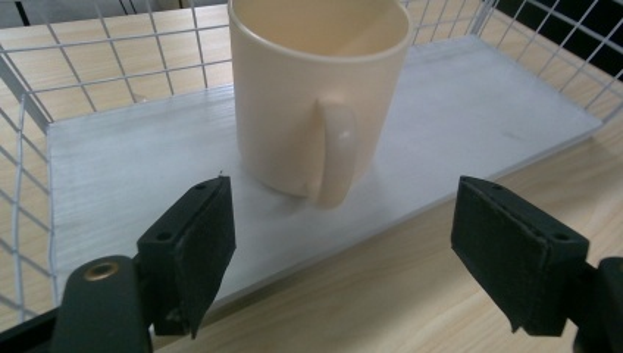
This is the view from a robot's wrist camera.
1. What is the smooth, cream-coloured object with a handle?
A mug
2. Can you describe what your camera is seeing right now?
A cream mug stands on a pale grey board bordered by white wire mesh on a light wooden surface, with two black gripper fingers in the foreground.
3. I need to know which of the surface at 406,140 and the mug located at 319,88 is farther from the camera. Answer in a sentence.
Of the surface at 406,140 and the mug located at 319,88, the one farther from the camera is the surface at 406,140.
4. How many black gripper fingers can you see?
Two
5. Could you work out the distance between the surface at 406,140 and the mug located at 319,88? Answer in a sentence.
From the surface at 406,140 to the mug located at 319,88 it is 12.2 centimetres.
